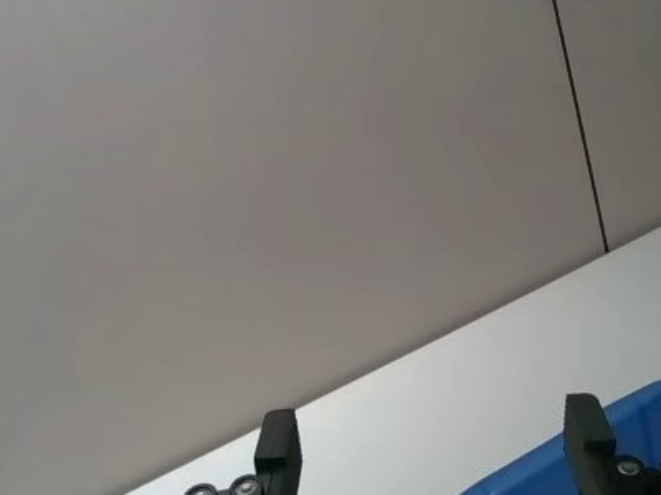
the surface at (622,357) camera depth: 0.492 m
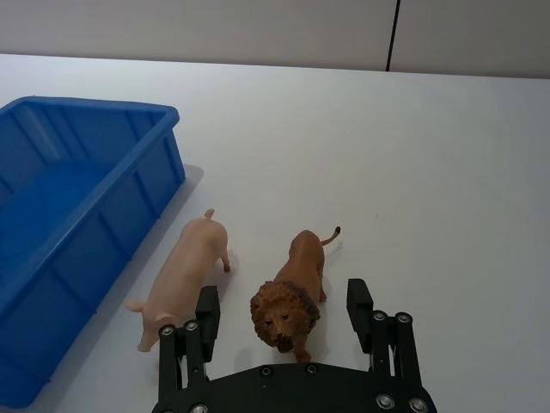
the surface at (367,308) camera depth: 0.156 m
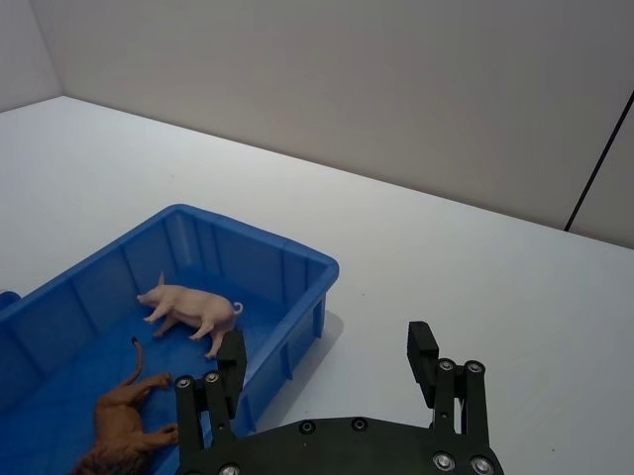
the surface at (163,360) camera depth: 0.313 m
